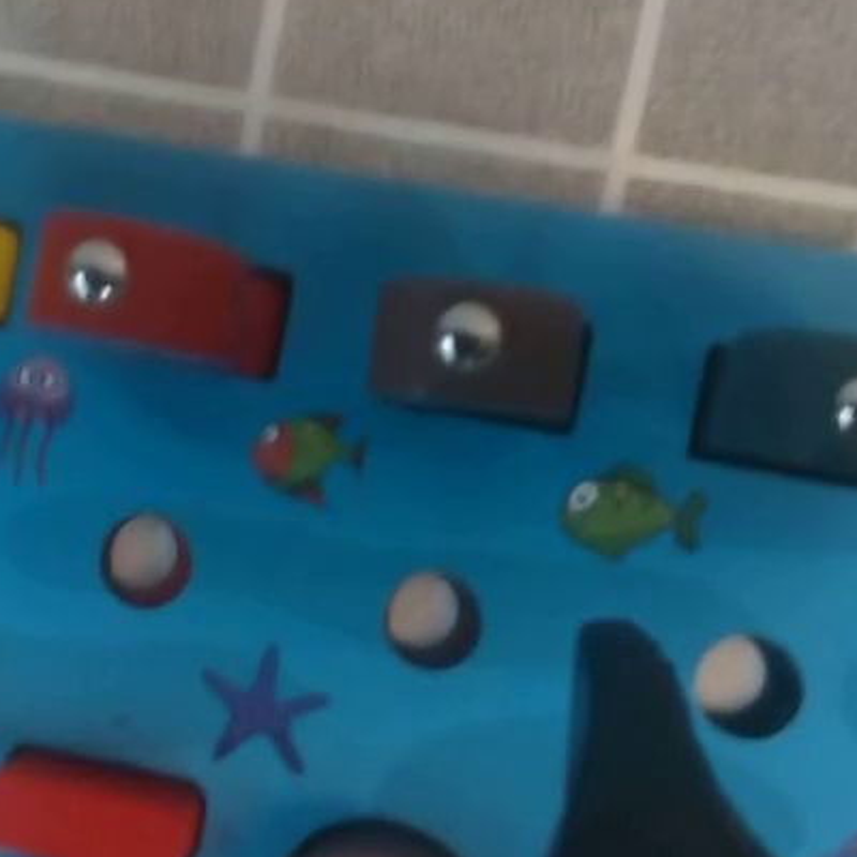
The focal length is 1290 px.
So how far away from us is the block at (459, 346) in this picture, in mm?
about 134 mm
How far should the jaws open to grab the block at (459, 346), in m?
about 0.014 m
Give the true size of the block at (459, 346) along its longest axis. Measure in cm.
about 2.3 cm
